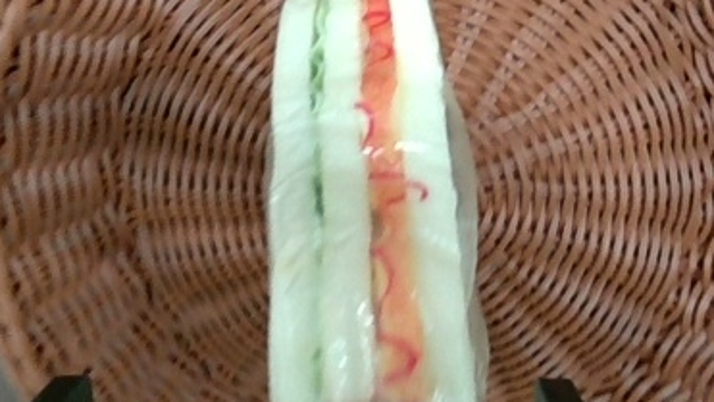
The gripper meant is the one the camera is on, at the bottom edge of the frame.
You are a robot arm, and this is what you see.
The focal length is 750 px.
The forward distance from the fingertips along the approach axis to the basket at <659, 47> is 10.8 centimetres.
The lateral move that lines the hand up with the basket at <659, 47> is 11.2 centimetres to the right.
